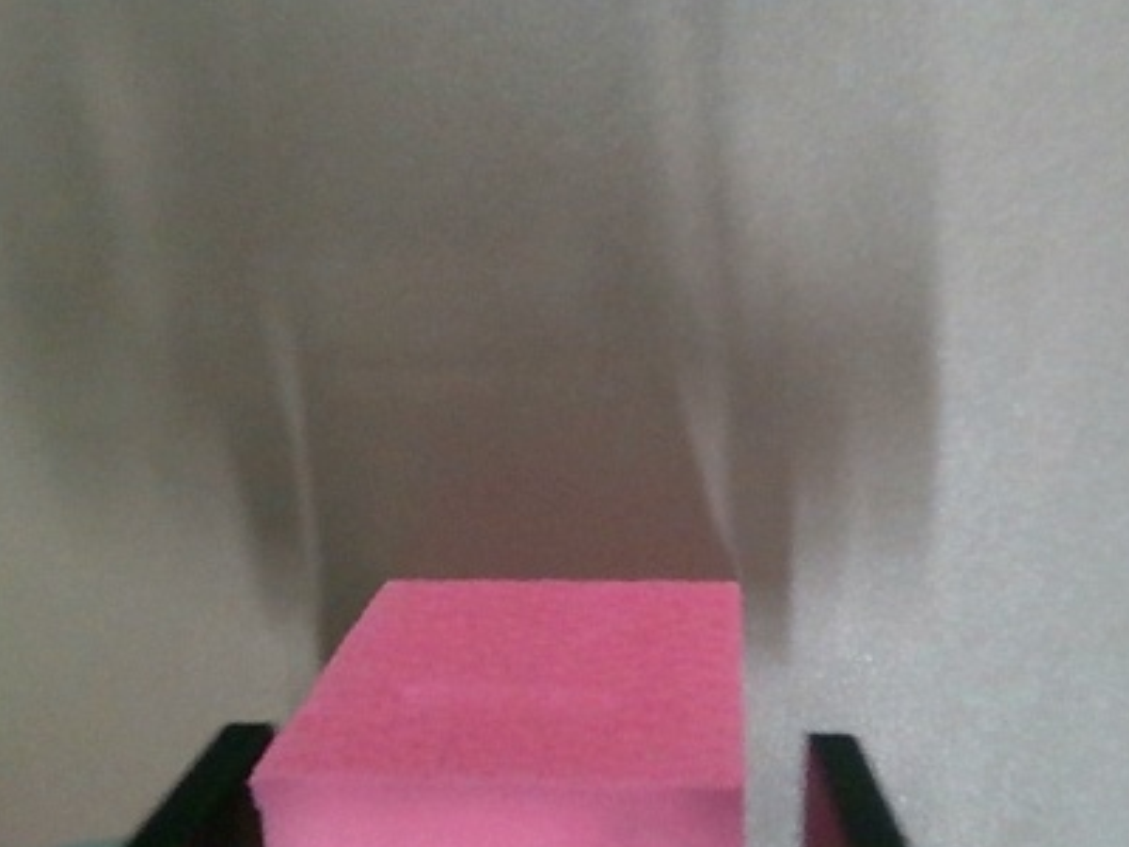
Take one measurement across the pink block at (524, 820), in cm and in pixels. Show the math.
True span ≈ 5.5 cm
Edge pixels: (263, 820), (740, 820)
Apparent span = 740 − 263 = 477 px
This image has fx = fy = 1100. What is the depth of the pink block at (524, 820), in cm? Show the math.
Depth = focal length × true span ÷ apparent span = 1100 × 5.5 ÷ 477 = 12.7 cm
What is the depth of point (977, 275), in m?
0.163
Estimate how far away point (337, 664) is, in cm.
15.2
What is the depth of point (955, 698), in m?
0.179
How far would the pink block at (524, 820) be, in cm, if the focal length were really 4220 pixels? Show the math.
Depth = focal length × true span ÷ apparent span = 4220 × 5.5 ÷ 477 = 48.7 cm
